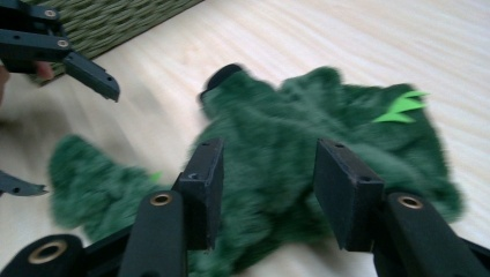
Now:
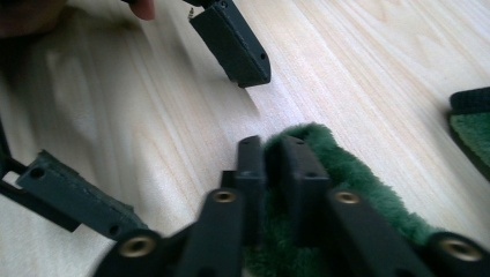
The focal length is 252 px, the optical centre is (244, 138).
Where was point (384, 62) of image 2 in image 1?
[180, 90]
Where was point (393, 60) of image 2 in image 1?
[187, 87]
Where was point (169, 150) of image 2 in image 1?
hidden
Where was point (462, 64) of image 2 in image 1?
hidden
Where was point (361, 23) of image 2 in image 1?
[171, 70]
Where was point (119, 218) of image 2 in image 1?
on the gripper
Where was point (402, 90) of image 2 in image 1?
[188, 103]
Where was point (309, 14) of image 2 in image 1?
[140, 74]
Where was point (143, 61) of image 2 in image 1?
[40, 131]
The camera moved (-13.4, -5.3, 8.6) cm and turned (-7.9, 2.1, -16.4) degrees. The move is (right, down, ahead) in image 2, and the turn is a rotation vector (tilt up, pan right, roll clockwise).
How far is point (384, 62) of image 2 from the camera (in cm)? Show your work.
In image 1: (180, 90)
Lens distortion: small
Without the rotation = (180, 90) rotated by (7.9, -2.1, 16.4) degrees = (189, 34)
Shift in x = 189 - 384 = -195 px
Pixels from centre = 189 - 244 = -55 px
Depth = (focal length * move right - pixels from centre * move ahead) / shift = (252 * (-13.4) - (-55) * 8.6) / (-195) = (-3376.8 - (-473)) / (-195) = -2903.8 / (-195) = 14.9 cm
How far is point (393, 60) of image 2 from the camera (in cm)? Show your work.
In image 1: (187, 87)
Lens distortion: small
Without the rotation = (187, 87) rotated by (7.9, -2.1, 16.4) degrees = (197, 33)
Shift in x = 197 - 393 = -196 px
Pixels from centre = 197 - 244 = -47 px
Depth = (focal length * move right - pixels from centre * move ahead) / shift = (252 * (-13.4) - (-47) * 8.6) / (-196) = (-3376.8 - (-404.2)) / (-196) = -2972.6 / (-196) = 15.2 cm
